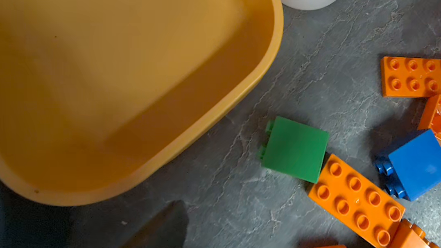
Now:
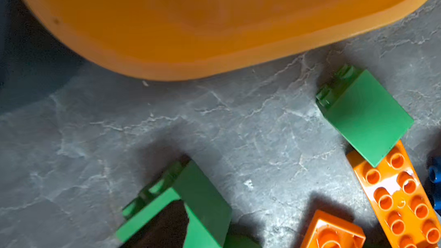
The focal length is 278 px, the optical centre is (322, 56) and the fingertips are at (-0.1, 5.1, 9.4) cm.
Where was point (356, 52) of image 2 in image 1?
[278, 109]
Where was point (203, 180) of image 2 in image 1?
out of view
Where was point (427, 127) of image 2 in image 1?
[357, 134]
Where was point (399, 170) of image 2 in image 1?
[342, 176]
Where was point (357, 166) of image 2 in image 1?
[310, 192]
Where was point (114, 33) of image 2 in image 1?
[80, 183]
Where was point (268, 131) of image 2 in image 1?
[236, 206]
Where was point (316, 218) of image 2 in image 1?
out of view
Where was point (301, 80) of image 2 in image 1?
[245, 152]
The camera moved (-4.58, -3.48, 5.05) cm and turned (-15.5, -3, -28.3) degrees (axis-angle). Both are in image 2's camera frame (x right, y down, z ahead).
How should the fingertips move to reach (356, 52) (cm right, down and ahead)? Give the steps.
In image 1: (278, 109)
Lens distortion: small
With the camera's turn undone = (278, 109) rotated by (15.5, 3, 28.3) degrees = (291, 13)
Shift in x = 291 - 356 = -65 px
Pixels from centre = 291 - 322 = -31 px
Depth = (focal length * move right - pixels from centre * move ahead) / shift = (278 * (-4.58) - (-31) * 5.05) / (-65) = (-1273.24 - (-156.55)) / (-65) = -1116.69 / (-65) = 17.2 cm
Right of the camera = (x - centre x) * depth / focal length = (356 - 322) * 17.2 / 278 = 2.1 cm
Down from the camera = (y - centre y) * depth / focal length = (52 - 56) * 17.2 / 278 = -0.2 cm
Offset = (right, down, depth) - fingertips = (2.1, -0.2, 17.2) - (-0.1, 5.1, 9.4) = (2.2, -5.3, 7.8) cm
Between the fingers? no
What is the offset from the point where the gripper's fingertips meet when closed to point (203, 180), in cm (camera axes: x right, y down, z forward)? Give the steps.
In image 1: out of view, so can't triangulate
Depth by eye ≈ 15.7 cm
Right of the camera ≈ -6.8 cm
Down from the camera ≈ 6.6 cm
Offset = (right, down, depth) - fingertips = (-6.8, 6.6, 15.7) - (-0.1, 5.1, 9.4) = (-6.7, 1.5, 6.3) cm
Between the fingers? no
